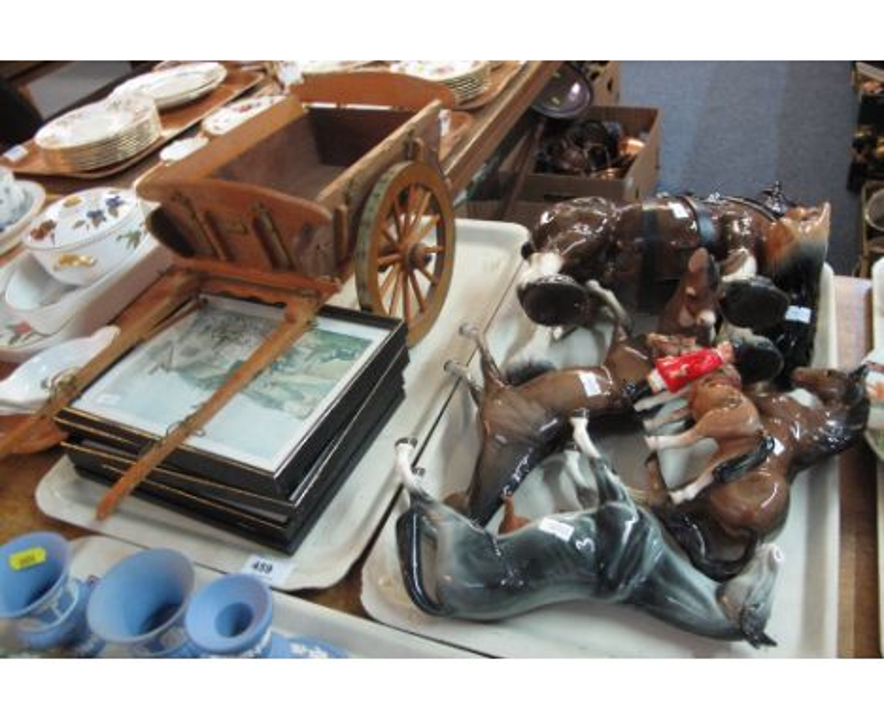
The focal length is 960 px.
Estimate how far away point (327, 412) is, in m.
0.766
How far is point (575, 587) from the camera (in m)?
0.680
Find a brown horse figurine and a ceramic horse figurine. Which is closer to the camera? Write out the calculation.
Brown horse figurine: at (665, 255), depth ≈ 85.1 cm
Ceramic horse figurine: at (575, 561), depth ≈ 67.2 cm
Compare the depths: 67.2 < 85.1
Answer: ceramic horse figurine
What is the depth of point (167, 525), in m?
0.812
